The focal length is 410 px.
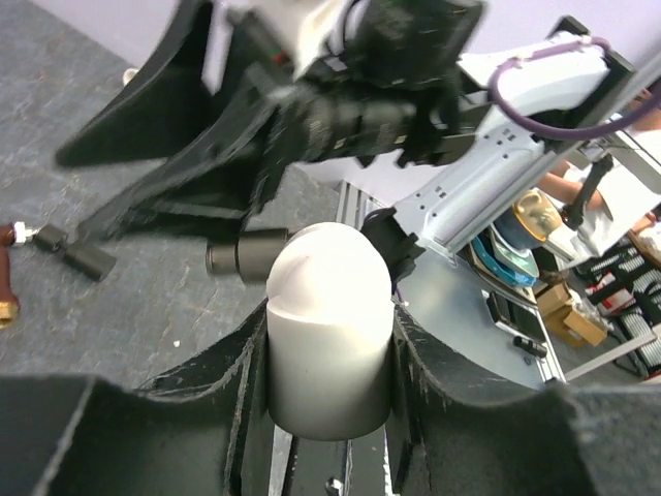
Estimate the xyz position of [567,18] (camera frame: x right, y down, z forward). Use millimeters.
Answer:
(241, -242, 418)

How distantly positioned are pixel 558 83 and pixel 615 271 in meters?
3.91

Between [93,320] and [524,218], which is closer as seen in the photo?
[93,320]

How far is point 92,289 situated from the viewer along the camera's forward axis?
1.332ft

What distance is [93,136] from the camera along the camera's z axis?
0.703ft

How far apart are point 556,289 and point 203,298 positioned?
288.5 centimetres

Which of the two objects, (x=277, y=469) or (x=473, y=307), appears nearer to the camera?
(x=277, y=469)

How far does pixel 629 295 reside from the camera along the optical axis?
133.14 inches

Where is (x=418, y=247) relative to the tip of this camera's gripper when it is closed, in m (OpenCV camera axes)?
(0.109, -0.021, 0.379)

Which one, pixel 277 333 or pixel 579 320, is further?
pixel 579 320

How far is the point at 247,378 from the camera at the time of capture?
0.265 ft

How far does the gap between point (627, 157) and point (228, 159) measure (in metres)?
1.07

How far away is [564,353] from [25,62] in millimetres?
3144

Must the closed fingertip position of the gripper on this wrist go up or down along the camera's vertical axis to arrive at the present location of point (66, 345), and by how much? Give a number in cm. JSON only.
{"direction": "down", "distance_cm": 6.8}

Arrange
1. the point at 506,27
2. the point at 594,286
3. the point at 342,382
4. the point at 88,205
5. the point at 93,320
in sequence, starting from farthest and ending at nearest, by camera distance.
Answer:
the point at 594,286 > the point at 506,27 > the point at 88,205 > the point at 93,320 > the point at 342,382

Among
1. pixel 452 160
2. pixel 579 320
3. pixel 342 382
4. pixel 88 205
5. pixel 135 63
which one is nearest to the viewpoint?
pixel 342 382

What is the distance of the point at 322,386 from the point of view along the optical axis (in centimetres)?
10.6

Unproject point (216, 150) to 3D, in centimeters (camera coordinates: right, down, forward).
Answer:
(-5.5, -4.5, 18.5)

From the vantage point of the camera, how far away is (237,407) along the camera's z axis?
0.07 meters

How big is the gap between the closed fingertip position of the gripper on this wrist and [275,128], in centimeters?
8.5

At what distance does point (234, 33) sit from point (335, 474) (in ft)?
1.35

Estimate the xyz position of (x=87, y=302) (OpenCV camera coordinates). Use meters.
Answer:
(-0.245, 0.052, 0.395)

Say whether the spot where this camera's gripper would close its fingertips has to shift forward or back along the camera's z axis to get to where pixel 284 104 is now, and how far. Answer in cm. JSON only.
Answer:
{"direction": "forward", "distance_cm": 2.6}

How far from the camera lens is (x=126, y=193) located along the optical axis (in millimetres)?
191

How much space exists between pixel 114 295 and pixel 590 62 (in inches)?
20.73

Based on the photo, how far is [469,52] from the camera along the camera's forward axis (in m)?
0.69

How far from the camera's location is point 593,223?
1433mm
